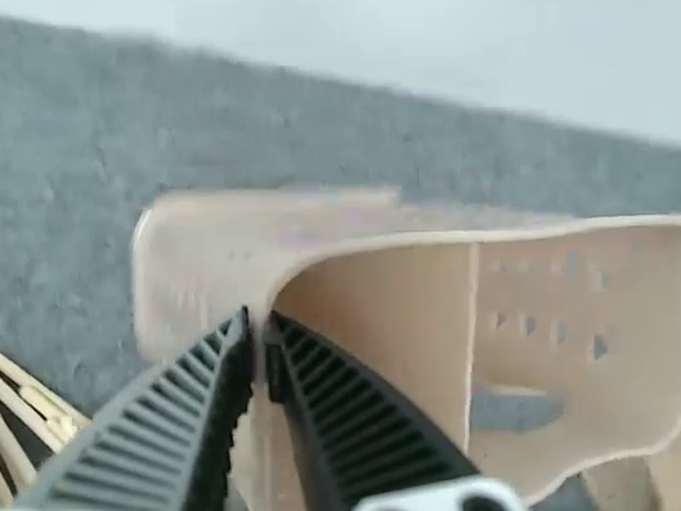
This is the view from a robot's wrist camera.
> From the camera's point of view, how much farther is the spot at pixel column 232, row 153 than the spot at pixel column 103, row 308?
approx. 0.060 metres
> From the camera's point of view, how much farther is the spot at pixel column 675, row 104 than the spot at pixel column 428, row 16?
approx. 0.097 metres
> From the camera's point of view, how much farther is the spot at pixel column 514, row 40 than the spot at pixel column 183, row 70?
approx. 0.054 metres
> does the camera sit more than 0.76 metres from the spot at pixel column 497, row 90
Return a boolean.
false
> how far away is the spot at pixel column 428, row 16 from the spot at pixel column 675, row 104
approx. 0.233 metres
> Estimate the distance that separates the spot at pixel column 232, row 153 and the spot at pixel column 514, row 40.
approx. 0.210 metres
